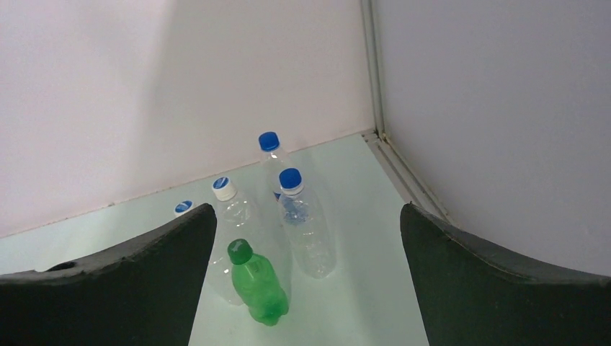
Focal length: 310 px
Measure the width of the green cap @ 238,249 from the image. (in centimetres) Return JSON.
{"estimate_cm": 2.9}
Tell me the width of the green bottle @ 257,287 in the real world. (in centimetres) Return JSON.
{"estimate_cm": 5.7}
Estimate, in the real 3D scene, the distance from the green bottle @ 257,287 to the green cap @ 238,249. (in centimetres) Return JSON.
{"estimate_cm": 6.4}
